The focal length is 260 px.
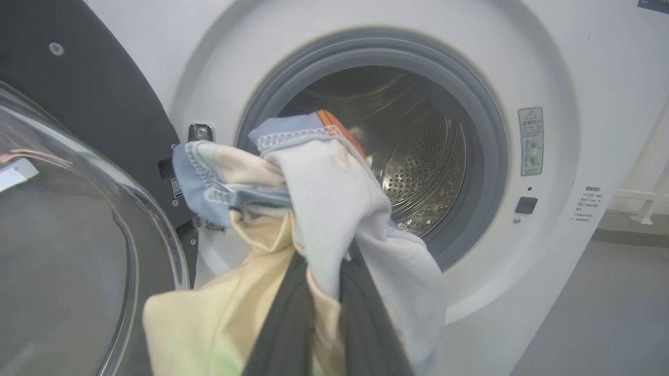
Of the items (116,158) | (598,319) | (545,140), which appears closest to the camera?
(116,158)

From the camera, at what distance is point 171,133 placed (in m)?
0.245

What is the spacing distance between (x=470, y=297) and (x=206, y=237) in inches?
15.10

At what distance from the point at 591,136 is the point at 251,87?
370 mm

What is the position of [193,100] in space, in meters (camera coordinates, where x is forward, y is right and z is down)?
(0.279, -0.151, -0.087)

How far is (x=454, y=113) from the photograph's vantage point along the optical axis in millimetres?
302

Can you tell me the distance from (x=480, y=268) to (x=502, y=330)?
11.5 centimetres

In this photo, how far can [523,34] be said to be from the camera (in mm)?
242

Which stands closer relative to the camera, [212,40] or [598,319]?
[212,40]

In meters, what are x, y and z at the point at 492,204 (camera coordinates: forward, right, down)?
(0.318, 0.199, 0.030)

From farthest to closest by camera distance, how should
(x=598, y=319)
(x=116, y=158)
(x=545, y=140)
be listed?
1. (x=598, y=319)
2. (x=545, y=140)
3. (x=116, y=158)

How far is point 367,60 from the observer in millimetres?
261

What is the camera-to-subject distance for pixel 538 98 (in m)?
0.268

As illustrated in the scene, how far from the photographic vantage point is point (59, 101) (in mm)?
150

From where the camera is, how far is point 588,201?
0.962ft

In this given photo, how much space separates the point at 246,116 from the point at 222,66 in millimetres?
55

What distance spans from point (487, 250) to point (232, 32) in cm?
40.5

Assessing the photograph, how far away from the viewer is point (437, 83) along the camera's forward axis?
0.268 meters

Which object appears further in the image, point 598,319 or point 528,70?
point 598,319

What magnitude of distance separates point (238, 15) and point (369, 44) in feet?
0.423

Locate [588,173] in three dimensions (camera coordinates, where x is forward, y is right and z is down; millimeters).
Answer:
(280, 291, -8)

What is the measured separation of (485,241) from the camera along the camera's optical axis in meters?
0.343

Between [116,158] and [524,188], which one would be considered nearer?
[116,158]
